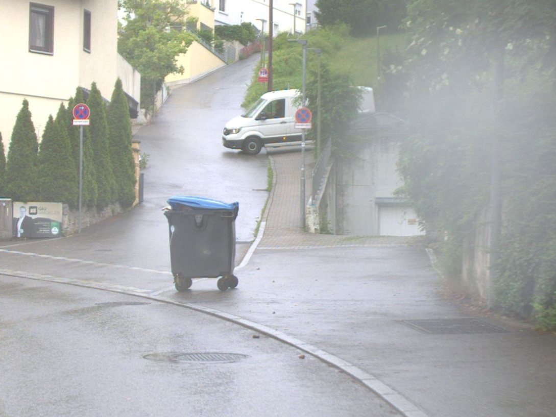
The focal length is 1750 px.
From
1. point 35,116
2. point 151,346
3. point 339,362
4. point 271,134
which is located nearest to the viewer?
point 339,362

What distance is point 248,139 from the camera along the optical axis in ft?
219

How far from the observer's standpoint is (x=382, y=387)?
46.8ft

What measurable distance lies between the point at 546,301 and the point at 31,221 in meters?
23.9

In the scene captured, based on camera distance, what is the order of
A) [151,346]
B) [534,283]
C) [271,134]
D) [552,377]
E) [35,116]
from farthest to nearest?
[271,134] > [35,116] > [534,283] > [151,346] > [552,377]

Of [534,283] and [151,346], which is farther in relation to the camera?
[534,283]

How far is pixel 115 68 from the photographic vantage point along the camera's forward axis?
166 ft

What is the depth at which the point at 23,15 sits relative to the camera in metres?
46.7

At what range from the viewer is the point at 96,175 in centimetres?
4248

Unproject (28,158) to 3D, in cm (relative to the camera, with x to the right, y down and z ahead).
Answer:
(-600, -120, 4197)

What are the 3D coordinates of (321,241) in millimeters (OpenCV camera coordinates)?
(975, 749, 39584)

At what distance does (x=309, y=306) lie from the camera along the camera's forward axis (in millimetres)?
22659

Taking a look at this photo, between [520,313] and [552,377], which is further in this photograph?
[520,313]

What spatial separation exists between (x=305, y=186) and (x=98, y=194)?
1284cm

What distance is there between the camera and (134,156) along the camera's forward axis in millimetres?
46285

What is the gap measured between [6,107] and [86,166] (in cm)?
243

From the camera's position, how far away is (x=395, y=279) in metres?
28.0

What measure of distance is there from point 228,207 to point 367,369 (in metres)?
10.5

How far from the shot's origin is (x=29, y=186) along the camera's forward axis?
4195 cm

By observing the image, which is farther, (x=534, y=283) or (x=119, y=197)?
(x=119, y=197)

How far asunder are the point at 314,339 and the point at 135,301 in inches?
263

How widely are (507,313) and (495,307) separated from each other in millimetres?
938

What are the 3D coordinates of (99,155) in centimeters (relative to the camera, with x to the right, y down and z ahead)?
(-441, -131, 4322)
